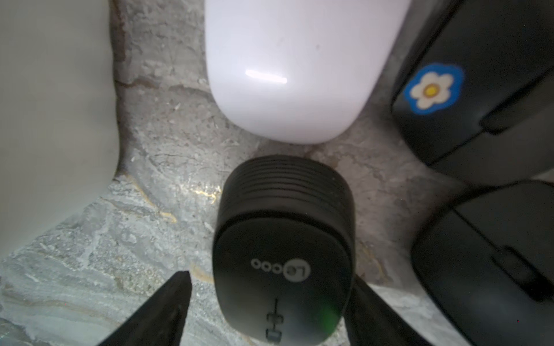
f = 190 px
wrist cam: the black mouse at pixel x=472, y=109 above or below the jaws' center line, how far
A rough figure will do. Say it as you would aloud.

Up: eight centimetres

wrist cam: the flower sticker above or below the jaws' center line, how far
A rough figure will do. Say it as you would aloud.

Up: eight centimetres

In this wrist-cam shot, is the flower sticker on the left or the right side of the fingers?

Right

